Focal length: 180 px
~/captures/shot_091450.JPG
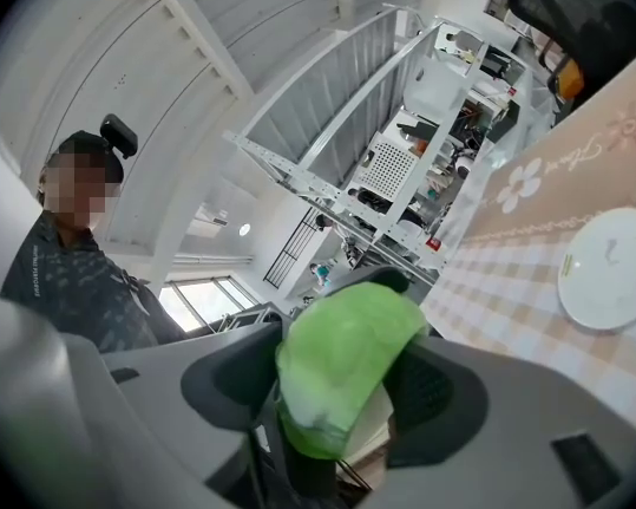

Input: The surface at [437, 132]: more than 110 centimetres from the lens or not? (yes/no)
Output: no
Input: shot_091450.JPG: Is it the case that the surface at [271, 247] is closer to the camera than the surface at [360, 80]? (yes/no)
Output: no
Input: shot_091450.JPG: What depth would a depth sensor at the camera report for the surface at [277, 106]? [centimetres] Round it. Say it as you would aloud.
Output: eighty-three centimetres
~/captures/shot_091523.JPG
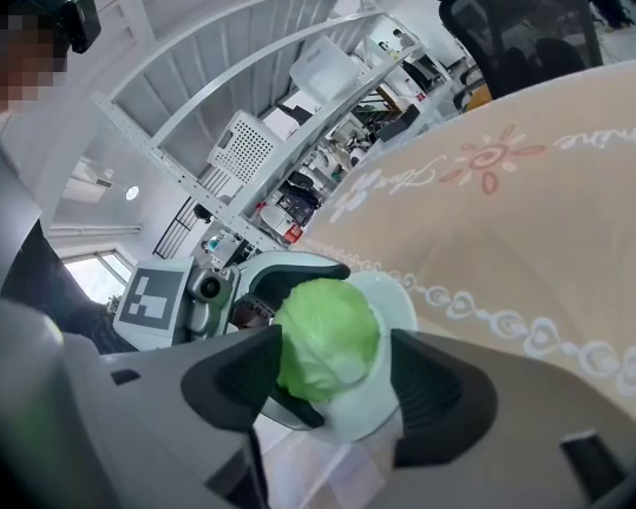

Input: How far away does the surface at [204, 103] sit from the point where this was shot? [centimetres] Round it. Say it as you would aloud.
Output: fifty-three centimetres
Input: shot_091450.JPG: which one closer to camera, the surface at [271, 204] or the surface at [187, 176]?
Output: the surface at [187, 176]
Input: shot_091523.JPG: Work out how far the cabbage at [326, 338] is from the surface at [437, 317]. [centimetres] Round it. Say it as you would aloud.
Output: eight centimetres
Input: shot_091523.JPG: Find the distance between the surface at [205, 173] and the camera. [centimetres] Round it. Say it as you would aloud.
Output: one hundred three centimetres
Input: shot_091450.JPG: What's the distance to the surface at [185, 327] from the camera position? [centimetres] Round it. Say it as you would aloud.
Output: three hundred sixty-five centimetres
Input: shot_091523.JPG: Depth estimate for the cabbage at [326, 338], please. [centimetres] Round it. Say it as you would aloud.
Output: eleven centimetres
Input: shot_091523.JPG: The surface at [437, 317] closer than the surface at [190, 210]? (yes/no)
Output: yes
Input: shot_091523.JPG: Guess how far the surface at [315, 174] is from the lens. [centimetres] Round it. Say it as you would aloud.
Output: four hundred sixty-two centimetres
